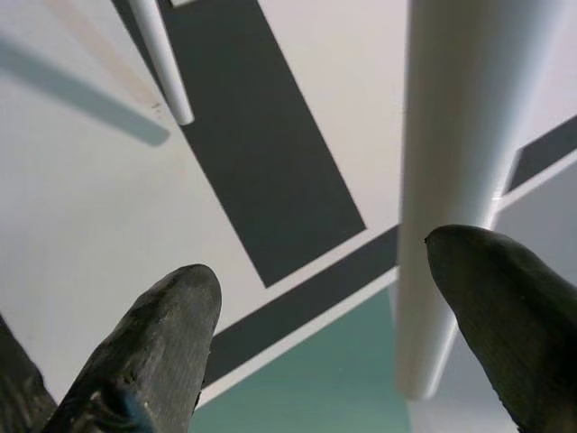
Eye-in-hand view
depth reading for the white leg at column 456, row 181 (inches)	4.2
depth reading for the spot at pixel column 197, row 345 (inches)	3.4
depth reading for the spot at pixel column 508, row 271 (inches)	2.7
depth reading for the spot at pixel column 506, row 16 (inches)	3.0
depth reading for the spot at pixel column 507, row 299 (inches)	2.7
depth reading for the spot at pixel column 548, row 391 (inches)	2.5
